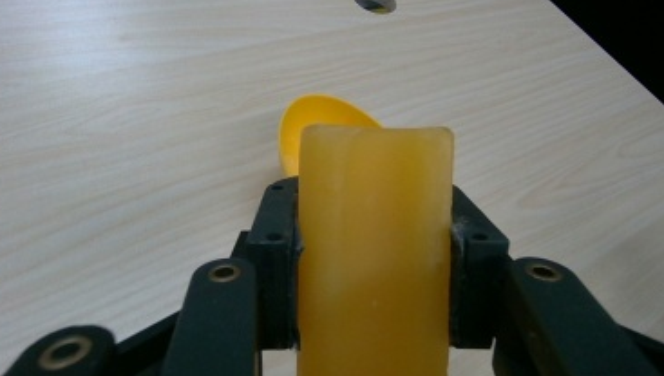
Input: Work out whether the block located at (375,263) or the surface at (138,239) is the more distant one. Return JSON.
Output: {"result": "surface at (138,239)"}
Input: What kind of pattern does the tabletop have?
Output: Pale wood grain
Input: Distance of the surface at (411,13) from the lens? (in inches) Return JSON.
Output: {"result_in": 16.1}
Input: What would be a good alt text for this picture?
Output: A black robotic gripper holds a yellowish-orange block above a light wooden table, with a bright yellow object behind it.
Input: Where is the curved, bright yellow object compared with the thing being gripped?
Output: It is behind the gripped object, partly hidden by it.
